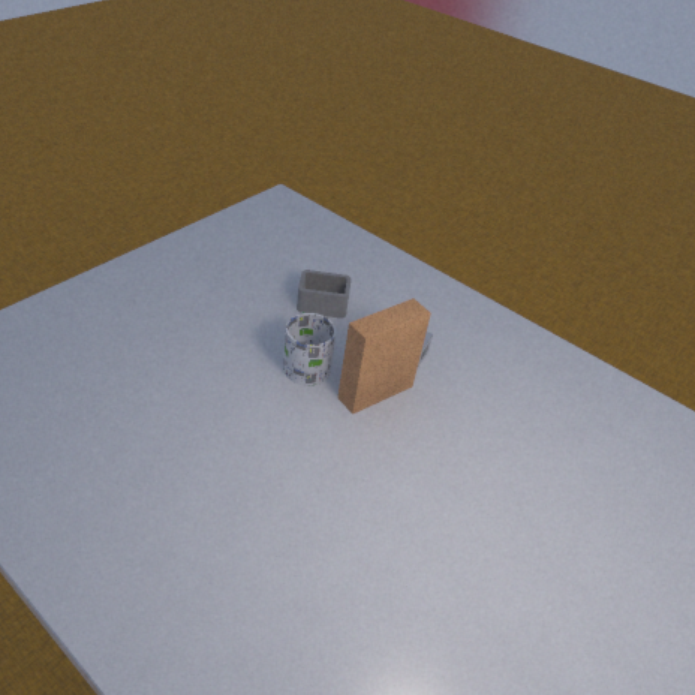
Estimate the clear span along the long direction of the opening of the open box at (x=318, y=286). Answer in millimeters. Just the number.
80
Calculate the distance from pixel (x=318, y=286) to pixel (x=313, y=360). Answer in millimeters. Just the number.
257
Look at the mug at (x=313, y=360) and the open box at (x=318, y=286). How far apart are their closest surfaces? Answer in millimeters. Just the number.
80
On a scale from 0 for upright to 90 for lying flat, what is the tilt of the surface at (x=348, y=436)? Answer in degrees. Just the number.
90
